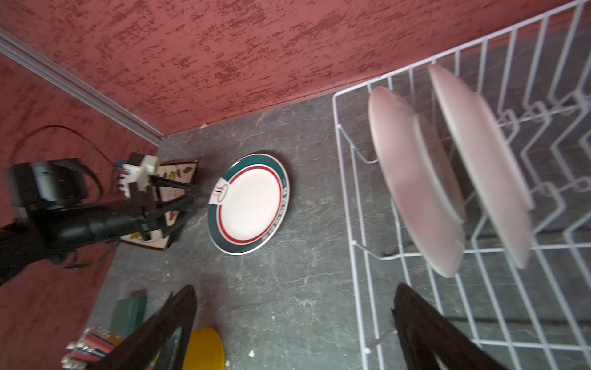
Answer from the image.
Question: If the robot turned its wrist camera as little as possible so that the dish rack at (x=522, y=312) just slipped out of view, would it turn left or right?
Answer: left

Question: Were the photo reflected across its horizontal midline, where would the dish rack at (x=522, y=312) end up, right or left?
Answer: right

